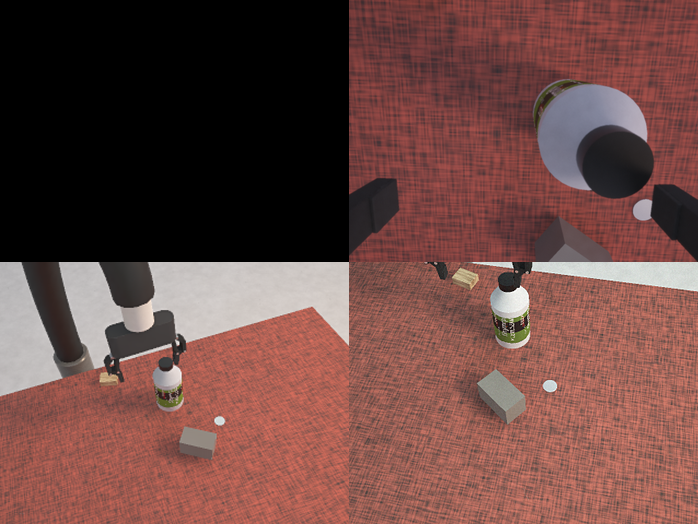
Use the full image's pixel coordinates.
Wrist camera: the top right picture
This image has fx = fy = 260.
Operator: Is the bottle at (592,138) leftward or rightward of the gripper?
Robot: right
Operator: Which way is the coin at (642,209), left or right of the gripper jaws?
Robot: right
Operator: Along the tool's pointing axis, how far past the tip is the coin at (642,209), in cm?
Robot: 13.9
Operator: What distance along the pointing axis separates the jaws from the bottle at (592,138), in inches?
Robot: 0.3
